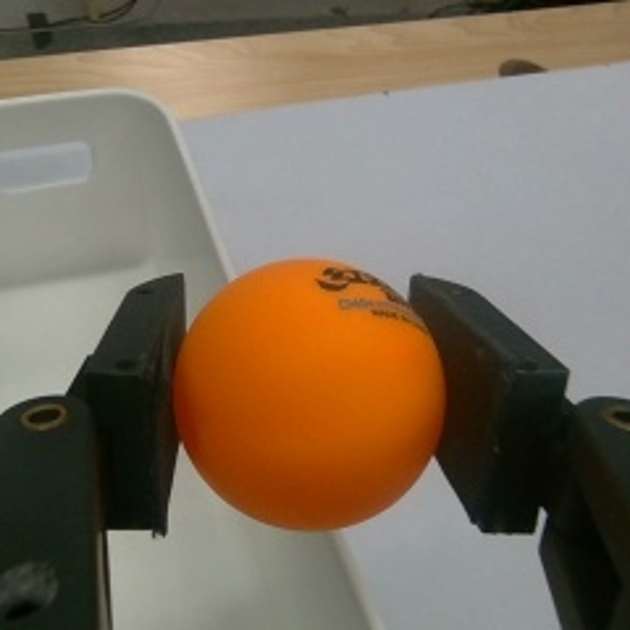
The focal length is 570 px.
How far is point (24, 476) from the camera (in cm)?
6.2
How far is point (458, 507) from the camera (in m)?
0.249
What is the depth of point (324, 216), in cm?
32.8
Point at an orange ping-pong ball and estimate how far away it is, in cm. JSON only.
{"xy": [311, 374], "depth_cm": 7.8}
